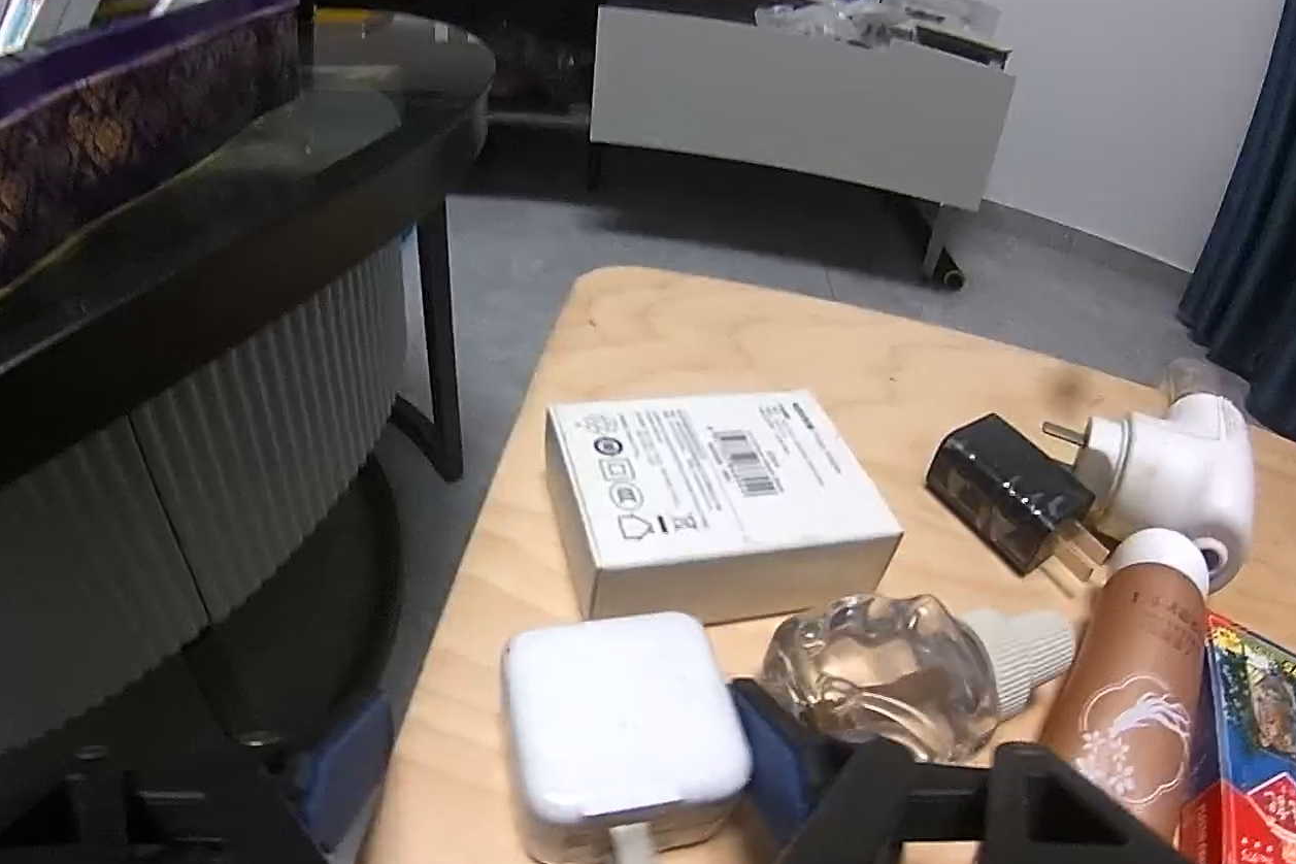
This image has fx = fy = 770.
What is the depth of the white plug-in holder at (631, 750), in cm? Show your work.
Actual span ≈ 4.2 cm
Opposite edges: (515, 778), (748, 748)
Span in the image = √((748 − 515)² + (778 − 748)²) = 235 px
Distance from the camera = focal length × actual span ÷ span in the image = 770 × 4.2 ÷ 235 = 13.8 cm
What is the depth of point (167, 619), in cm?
31.7
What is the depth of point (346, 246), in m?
0.23
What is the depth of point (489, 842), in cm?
14.4
